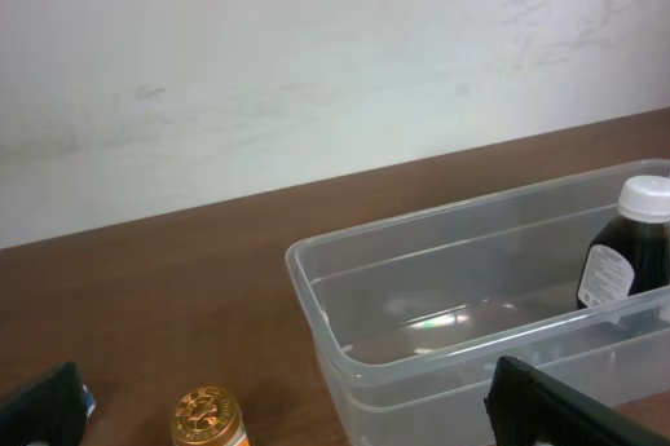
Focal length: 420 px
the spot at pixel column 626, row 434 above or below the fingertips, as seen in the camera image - below
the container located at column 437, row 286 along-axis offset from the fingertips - 21.6 cm
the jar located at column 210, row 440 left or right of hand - left
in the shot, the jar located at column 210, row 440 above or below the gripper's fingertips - below
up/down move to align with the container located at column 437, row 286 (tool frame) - down: 11.5 cm
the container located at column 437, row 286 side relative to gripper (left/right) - right
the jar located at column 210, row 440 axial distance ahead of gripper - 8.3 cm
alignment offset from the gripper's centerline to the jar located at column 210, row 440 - left: 4.3 cm and down: 12.8 cm
